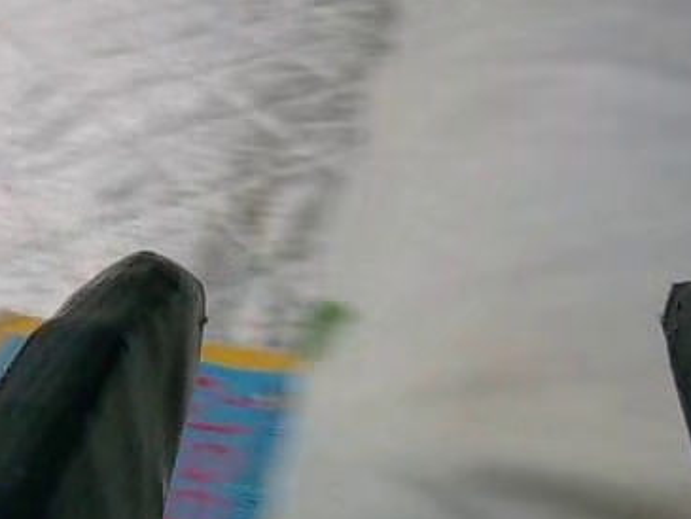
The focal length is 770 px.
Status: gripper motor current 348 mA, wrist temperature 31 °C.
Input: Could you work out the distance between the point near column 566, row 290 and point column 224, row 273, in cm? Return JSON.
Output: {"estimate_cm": 27.5}
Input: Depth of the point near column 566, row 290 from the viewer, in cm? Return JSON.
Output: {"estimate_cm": 22.2}
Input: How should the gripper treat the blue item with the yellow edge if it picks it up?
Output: Grip it gently by an edge
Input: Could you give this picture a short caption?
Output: Blurry gripper view over pale surfaces
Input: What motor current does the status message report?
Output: 348 mA
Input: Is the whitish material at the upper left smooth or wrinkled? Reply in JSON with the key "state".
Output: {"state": "wrinkled"}
